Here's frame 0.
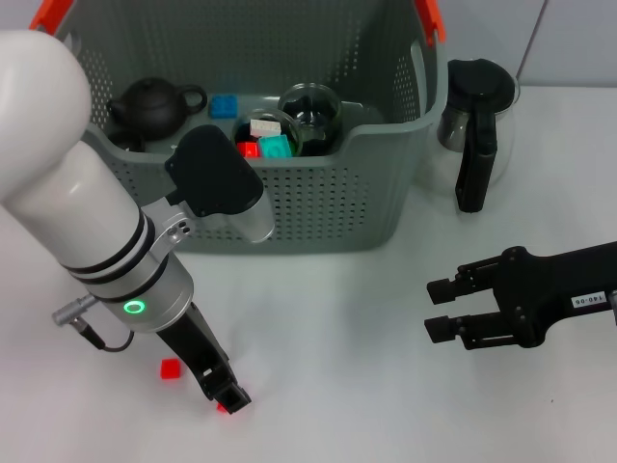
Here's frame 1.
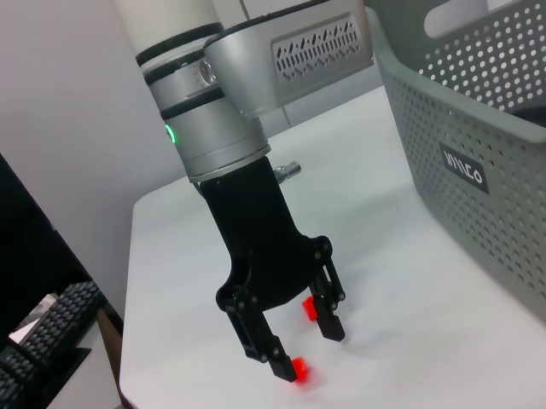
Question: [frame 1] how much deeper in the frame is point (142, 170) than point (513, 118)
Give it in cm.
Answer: Point (142, 170) is 55.1 cm farther back.

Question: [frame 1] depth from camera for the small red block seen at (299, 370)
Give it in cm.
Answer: The depth is 37.8 cm.

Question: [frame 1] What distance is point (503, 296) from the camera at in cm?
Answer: 38.5 cm or so.

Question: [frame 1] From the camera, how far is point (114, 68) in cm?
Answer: About 73.3 cm from the camera.

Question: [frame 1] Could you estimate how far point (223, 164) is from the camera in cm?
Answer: I'd estimate 30.6 cm.

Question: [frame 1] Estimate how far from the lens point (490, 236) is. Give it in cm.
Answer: It's 35.1 cm away.

